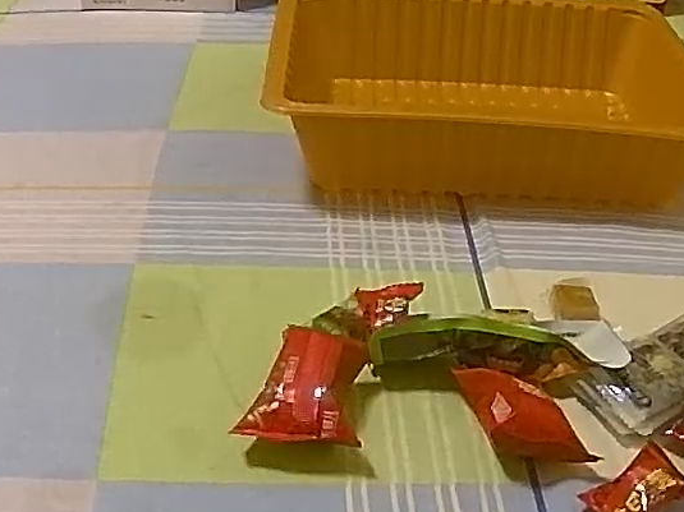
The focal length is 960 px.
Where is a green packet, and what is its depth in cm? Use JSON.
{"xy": [421, 335], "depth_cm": 40.1}
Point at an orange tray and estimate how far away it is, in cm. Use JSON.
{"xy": [535, 121], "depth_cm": 48.6}
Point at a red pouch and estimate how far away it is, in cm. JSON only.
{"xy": [315, 369], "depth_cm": 38.1}
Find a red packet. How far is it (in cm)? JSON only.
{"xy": [648, 484], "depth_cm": 36.3}
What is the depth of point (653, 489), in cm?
36.2
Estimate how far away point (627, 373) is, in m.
0.406
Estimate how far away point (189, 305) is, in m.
0.448
